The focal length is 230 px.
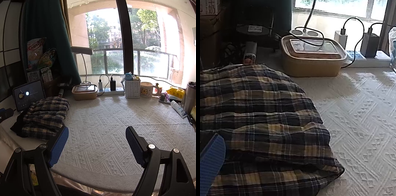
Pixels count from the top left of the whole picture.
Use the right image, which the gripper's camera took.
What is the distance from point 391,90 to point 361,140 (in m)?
0.22

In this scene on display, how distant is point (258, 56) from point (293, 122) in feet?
1.11

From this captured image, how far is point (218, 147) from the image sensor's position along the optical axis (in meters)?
0.11

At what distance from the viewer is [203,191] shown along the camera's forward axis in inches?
3.54

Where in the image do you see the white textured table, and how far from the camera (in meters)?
(390, 124), 0.430 meters

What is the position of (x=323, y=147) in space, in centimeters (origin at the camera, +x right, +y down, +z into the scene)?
(3.4, 6.7, 30.1)

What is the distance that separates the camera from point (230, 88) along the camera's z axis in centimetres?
34.3

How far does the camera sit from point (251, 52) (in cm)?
50.2

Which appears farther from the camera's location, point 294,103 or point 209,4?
point 209,4

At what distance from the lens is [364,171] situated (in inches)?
12.93

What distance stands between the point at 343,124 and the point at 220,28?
350 millimetres

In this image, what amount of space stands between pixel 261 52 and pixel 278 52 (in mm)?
51

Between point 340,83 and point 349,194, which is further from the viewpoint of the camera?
point 340,83

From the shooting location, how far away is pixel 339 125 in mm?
416

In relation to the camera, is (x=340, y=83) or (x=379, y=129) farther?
(x=340, y=83)

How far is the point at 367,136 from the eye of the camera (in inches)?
15.61

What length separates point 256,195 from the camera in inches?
9.85

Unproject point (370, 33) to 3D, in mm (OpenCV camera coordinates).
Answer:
(212, -188, 617)
